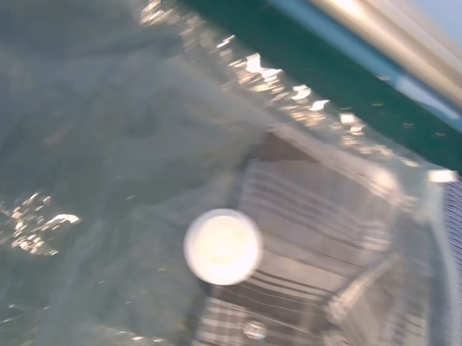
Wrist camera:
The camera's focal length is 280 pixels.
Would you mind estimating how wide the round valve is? I'd estimate 6.6 centimetres.
